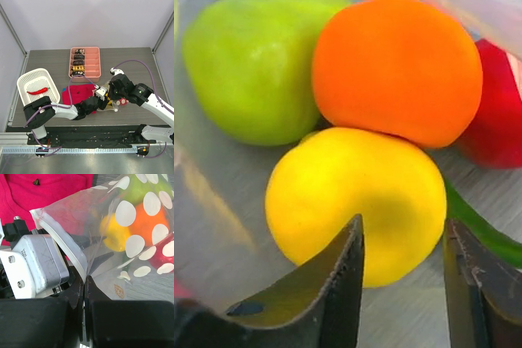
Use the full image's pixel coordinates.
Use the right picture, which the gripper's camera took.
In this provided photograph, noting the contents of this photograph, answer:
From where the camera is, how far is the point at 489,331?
0.07m

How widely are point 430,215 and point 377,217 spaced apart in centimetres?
2.1

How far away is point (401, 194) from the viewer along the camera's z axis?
17.3 cm

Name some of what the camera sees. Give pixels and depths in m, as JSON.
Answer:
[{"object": "thin green pod", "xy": [507, 246], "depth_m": 0.214}, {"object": "green pear-shaped fruit", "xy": [251, 62], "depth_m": 0.208}, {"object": "yellow fruit", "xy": [350, 201], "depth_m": 0.173}, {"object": "fake food", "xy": [395, 68], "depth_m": 0.178}, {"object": "red apple", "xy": [507, 118], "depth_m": 0.208}]

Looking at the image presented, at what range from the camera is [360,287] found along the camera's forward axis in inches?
5.50

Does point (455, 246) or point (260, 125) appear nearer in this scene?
point (455, 246)

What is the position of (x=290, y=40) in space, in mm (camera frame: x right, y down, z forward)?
(-26, -62, 209)

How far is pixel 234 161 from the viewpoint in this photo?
0.25 metres

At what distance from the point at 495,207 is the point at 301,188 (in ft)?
0.41

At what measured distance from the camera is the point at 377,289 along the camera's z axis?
0.23 m

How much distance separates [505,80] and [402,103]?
61 millimetres

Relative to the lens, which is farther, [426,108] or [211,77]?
[211,77]

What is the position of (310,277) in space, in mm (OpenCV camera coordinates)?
(-8, 23, 97)

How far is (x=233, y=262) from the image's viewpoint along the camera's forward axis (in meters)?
0.23

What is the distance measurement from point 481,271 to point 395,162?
0.286 ft

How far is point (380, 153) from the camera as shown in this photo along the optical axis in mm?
179

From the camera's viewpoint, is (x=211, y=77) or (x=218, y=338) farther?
(x=211, y=77)

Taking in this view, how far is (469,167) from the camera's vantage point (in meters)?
0.26
